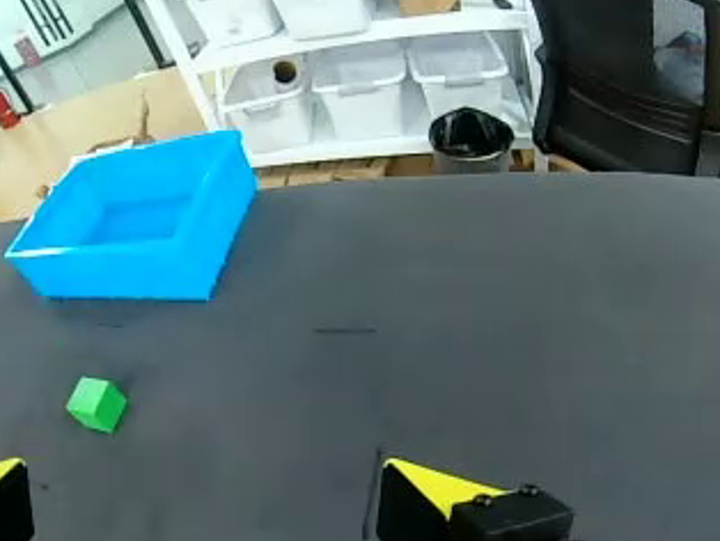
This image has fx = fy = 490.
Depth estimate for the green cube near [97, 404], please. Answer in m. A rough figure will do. 0.30 m
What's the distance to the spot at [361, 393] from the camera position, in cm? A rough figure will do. 31 cm
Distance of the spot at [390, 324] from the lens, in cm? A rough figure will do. 35 cm
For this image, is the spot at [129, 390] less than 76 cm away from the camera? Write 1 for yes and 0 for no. 1
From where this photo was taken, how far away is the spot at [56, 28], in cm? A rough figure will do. 292 cm
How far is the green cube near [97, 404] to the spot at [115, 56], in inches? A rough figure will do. 148 in
